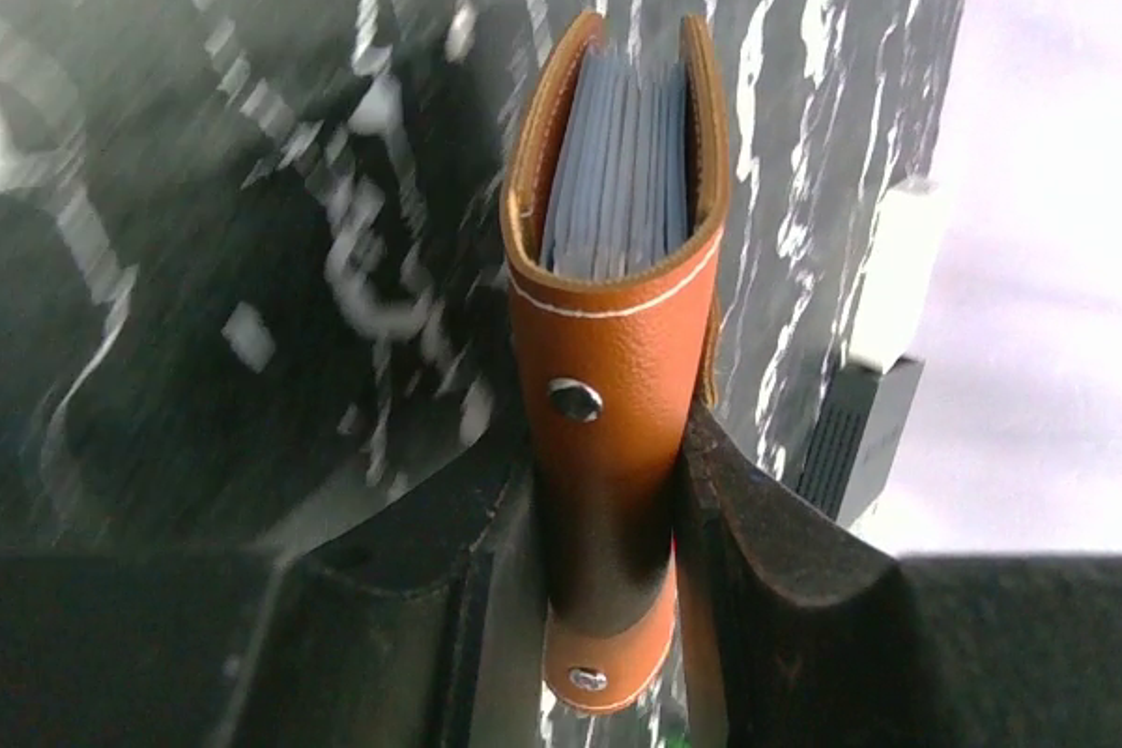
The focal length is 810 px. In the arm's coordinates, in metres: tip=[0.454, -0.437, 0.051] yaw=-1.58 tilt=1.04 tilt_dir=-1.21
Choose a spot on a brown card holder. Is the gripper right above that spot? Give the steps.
Brown card holder: pixel (614, 337)
Going straight down, the gripper lands at: (480, 350)
Gap right in the picture: about -0.039 m, after correcting for the viewing angle (in raw pixels, the point is right of the landing spot)
Gap up in the picture: about 0.047 m
Picture right, in the arm's axes = (cos(yaw), sin(yaw)) = (cos(-1.58), sin(-1.58)) = (-0.009, -1.000)
Picture up, in the arm's axes = (-sin(yaw), cos(yaw)) = (1.000, -0.009)
Move = gap right * picture right + gap up * picture up = -0.039 * (-0.009, -1.000) + 0.047 * (1.000, -0.009) = (0.047, 0.039) m
Goal = tip + move = (0.454, -0.437) + (0.047, 0.039) = (0.501, -0.398) m
Distance to move = sqrt(0.047^2 + 0.039^2) = 0.061 m
Lined up (within 0.02 m)? 0.061 >= 0.02, so no
